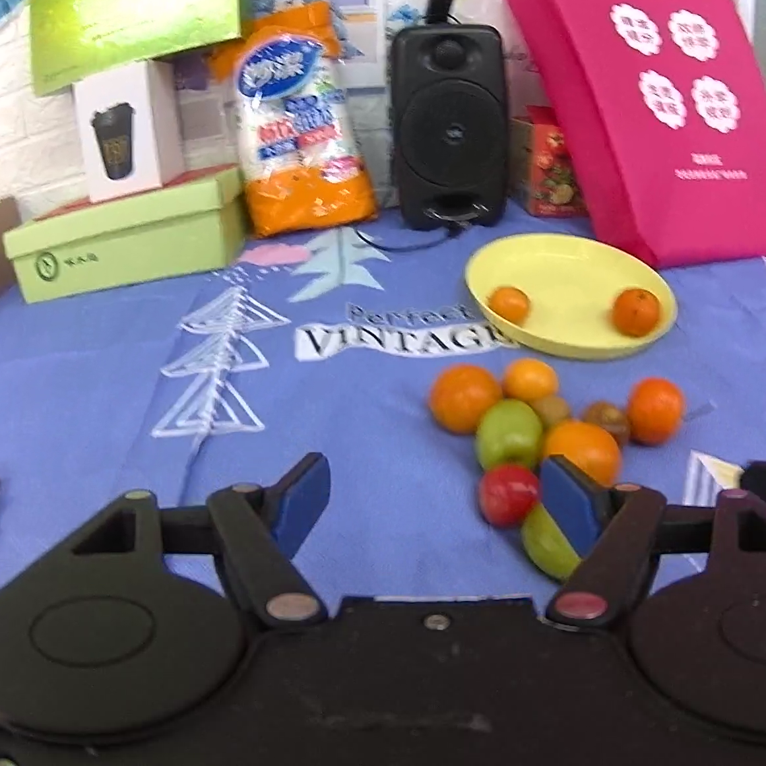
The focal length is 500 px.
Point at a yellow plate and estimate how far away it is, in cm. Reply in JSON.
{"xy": [572, 278], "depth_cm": 45.4}
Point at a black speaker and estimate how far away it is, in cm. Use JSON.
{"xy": [447, 70], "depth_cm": 46.0}
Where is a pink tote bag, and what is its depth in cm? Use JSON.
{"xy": [641, 49], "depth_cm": 46.0}
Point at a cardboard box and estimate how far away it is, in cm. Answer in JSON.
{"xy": [128, 106], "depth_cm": 40.9}
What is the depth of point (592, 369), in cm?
34.5
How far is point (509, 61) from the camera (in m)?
0.569
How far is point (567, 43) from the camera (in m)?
0.438
